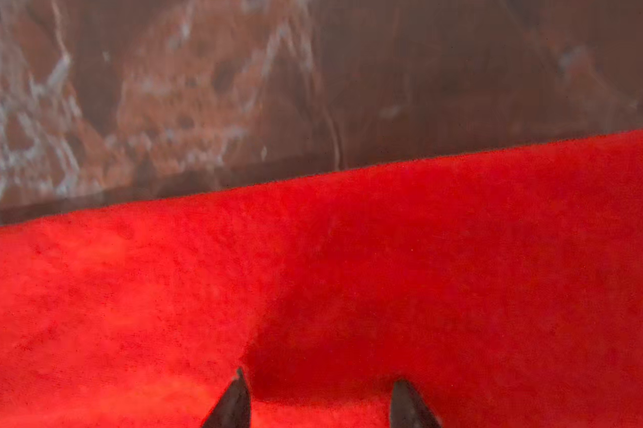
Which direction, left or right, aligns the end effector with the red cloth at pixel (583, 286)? right
